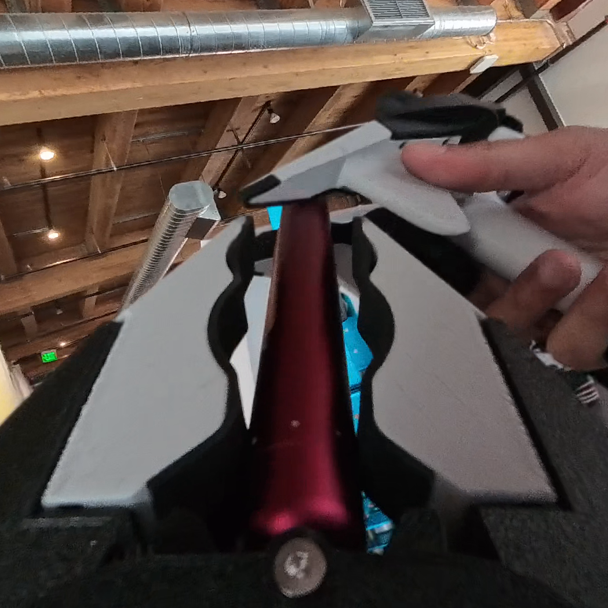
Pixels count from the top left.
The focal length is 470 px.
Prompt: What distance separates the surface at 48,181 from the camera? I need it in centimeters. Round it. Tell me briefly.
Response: Roughly 406 cm.

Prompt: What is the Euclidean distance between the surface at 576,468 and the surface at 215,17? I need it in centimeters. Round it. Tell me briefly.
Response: Roughly 335 cm in a straight line.

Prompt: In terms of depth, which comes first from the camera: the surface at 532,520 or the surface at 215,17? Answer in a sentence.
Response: The surface at 532,520 is nearer.

